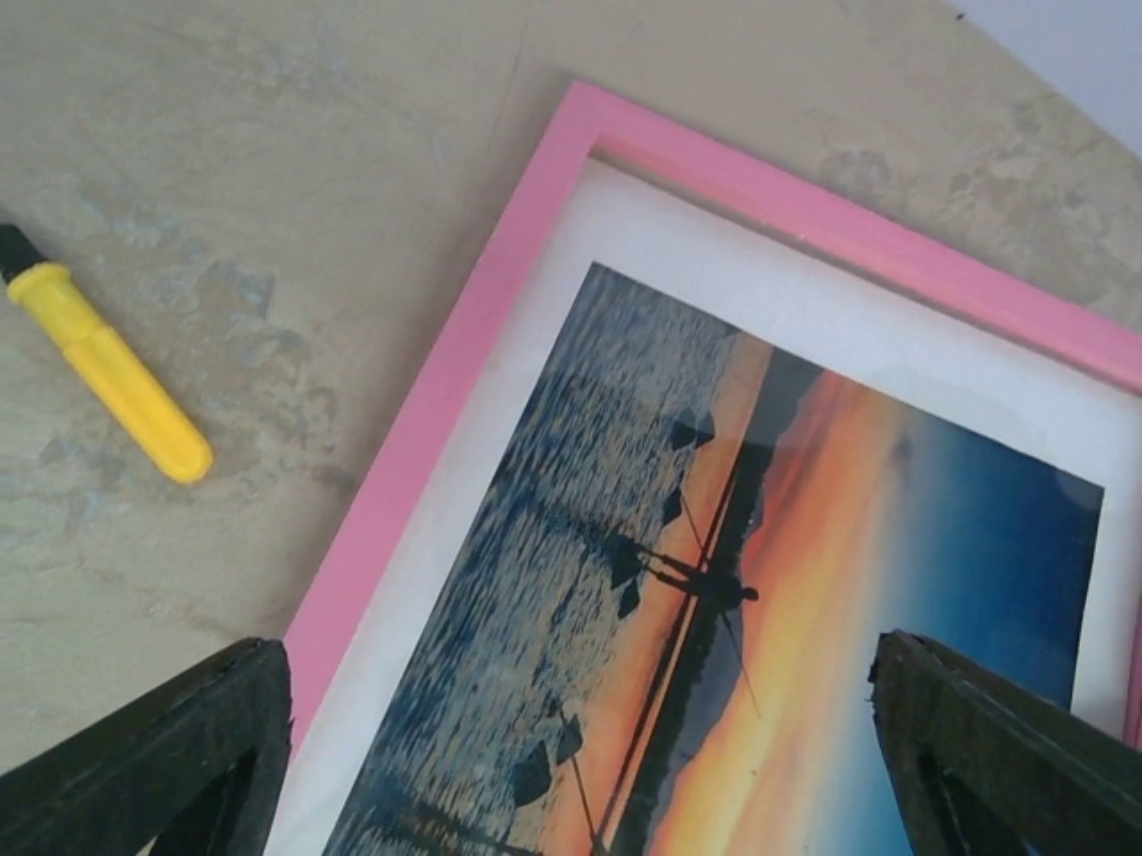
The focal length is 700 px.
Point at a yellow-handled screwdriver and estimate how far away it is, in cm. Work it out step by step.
Location: (41, 286)
Opposite edges: (77, 372), (119, 336)
Size in the image = sqrt((119 - 77)**2 + (372 - 336)**2) = 55 px
Actual size ~ 1.7 cm
Depth = focal length * actual size / size in the image = 700 * 1.7 / 55 = 21.6 cm
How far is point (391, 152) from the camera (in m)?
0.289
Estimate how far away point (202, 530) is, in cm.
24.1
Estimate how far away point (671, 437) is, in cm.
30.9
